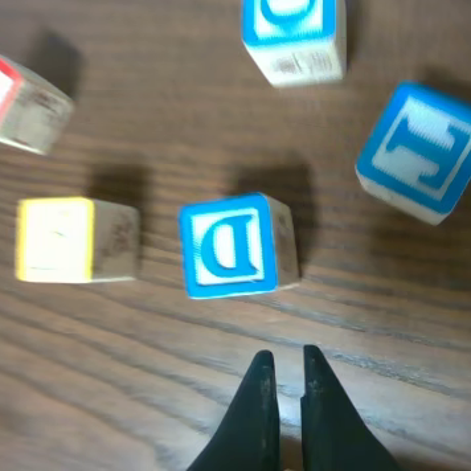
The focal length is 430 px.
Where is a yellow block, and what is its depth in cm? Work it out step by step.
Pixel: (74, 240)
Endpoints: (78, 196), (78, 283)
Size in pixels = 283 - 196 = 87 px
Real size ≈ 3.1 cm
Depth = focal length · real size / size in pixels = 430 · 3.1 / 87 = 15.3 cm
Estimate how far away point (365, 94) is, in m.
0.158
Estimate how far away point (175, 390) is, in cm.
16.9
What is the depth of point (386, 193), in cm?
13.1
